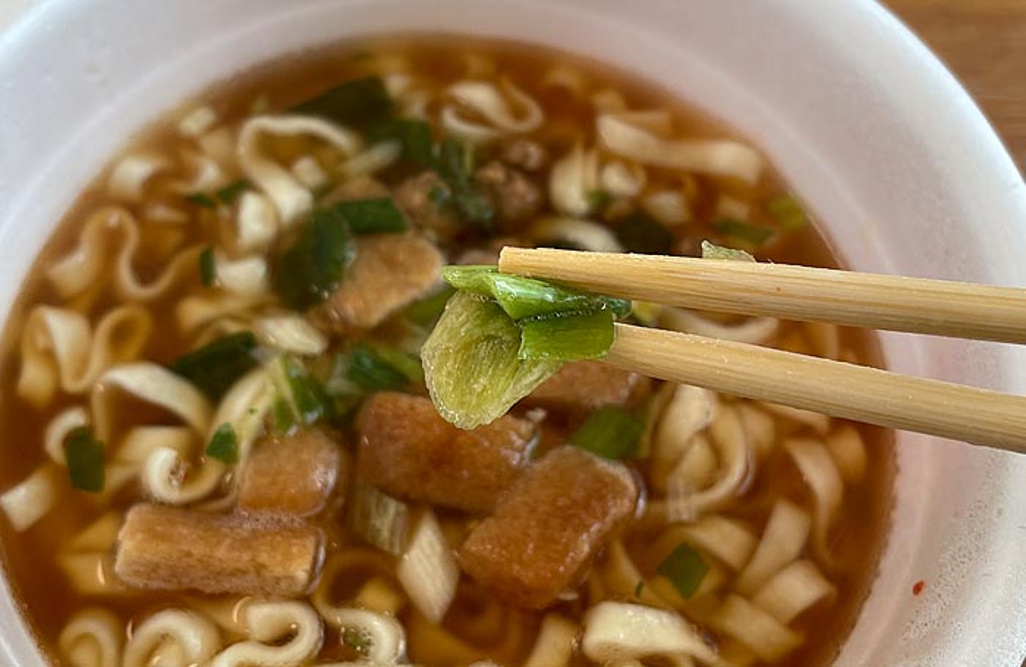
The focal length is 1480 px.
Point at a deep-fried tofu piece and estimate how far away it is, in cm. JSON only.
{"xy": [214, 553], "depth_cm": 17.5}
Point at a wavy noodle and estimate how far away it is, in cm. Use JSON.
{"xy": [677, 150], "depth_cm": 21.1}
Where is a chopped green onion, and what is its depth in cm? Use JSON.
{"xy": [529, 293], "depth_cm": 14.6}
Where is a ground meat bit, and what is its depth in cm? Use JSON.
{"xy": [509, 191], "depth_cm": 20.2}
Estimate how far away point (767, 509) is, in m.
0.188
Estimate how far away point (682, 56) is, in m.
0.206
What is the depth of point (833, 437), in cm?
19.3
